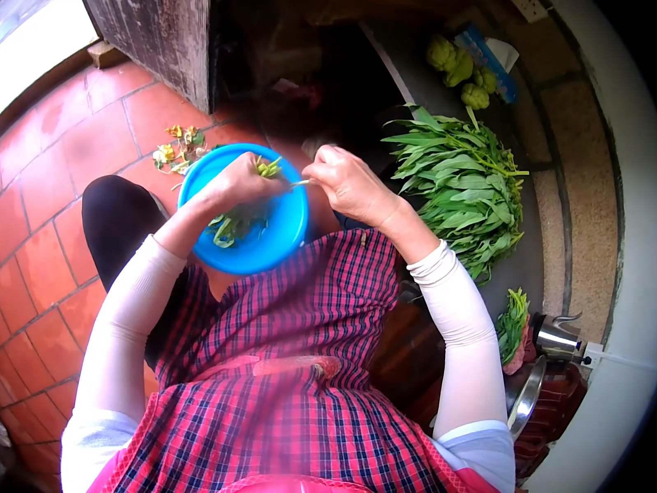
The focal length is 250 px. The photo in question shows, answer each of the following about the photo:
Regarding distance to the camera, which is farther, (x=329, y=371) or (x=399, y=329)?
(x=399, y=329)

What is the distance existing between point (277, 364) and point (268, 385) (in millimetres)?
102

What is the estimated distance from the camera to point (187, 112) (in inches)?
24.66

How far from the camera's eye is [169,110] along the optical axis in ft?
1.973

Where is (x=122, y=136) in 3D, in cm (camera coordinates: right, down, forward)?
(-60.5, -34.1, 51.8)

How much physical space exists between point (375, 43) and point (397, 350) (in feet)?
3.446

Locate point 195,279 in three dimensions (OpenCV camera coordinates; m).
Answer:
(-0.213, 0.055, 0.368)

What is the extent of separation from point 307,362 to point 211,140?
2.251ft

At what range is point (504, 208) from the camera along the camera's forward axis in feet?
1.027

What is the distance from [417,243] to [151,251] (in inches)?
12.07

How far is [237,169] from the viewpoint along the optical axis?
28.0cm

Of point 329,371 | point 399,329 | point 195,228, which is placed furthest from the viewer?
point 399,329

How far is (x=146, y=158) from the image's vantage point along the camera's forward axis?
22.94 inches

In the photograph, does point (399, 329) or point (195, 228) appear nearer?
point (195, 228)

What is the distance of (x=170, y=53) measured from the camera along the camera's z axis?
37.1 centimetres

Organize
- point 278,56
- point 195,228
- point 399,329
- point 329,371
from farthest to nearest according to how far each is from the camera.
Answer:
point 399,329
point 278,56
point 329,371
point 195,228

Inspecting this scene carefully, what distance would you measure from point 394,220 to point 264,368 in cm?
25.5

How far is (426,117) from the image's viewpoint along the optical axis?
0.344 meters

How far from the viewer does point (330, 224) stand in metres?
0.726

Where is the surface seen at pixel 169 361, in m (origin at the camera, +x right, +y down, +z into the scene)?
(-0.229, 0.173, 0.291)

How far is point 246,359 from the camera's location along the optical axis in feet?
1.053

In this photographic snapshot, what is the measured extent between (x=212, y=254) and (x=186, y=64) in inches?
17.88
